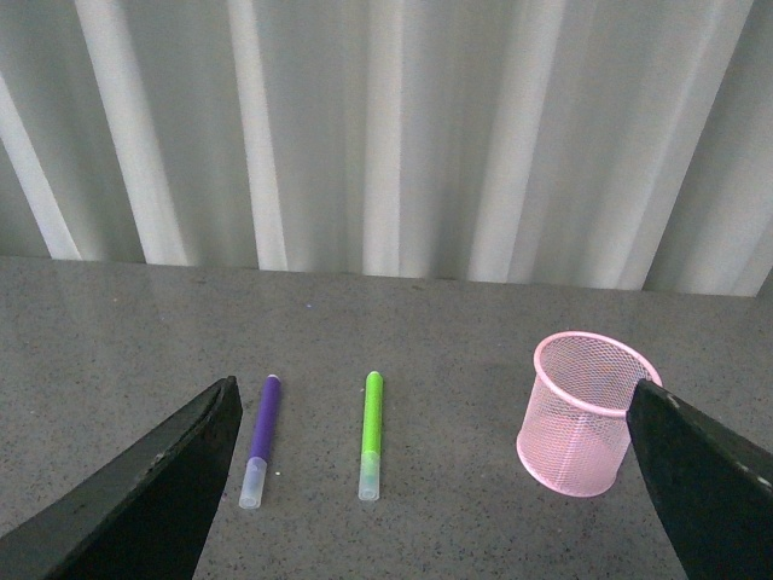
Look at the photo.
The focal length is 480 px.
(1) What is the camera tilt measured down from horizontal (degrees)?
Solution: 31 deg
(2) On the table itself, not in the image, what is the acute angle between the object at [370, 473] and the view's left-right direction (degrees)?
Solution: 89 deg
